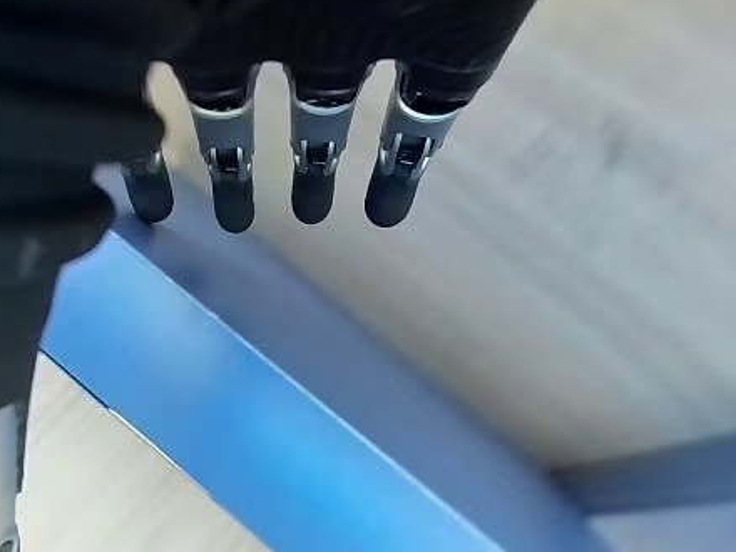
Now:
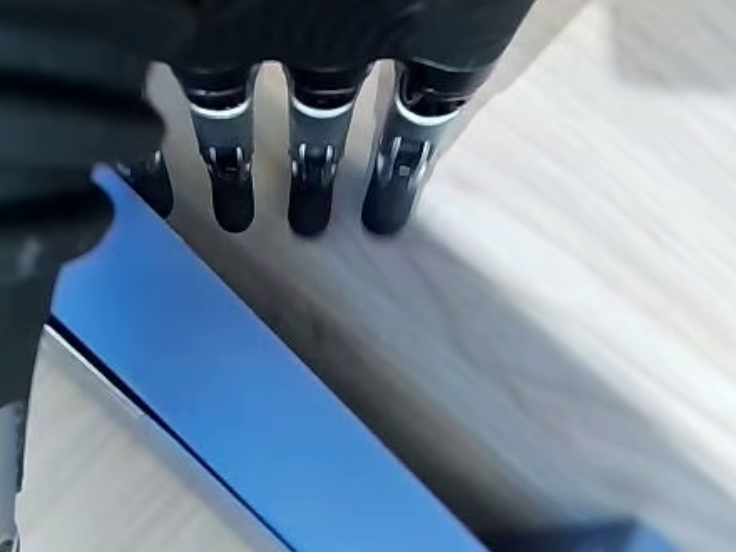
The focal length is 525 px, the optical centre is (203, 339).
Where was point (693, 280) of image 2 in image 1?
out of view
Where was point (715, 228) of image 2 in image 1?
out of view
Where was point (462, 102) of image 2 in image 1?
on the gripper
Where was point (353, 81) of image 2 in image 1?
on the gripper
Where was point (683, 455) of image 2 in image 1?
out of view
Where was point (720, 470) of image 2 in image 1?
out of view
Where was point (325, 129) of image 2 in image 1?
on the gripper
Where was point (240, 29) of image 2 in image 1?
on the gripper
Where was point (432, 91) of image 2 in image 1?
on the gripper
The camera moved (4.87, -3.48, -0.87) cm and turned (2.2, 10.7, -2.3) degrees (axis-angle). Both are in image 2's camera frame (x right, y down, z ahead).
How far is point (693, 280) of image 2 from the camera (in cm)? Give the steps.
Match in image 1: out of view, so can't triangulate
Estimated depth ≈ 12.7 cm
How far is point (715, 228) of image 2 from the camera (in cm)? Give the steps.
Match in image 1: out of view, so can't triangulate
Estimated depth ≈ 11.7 cm
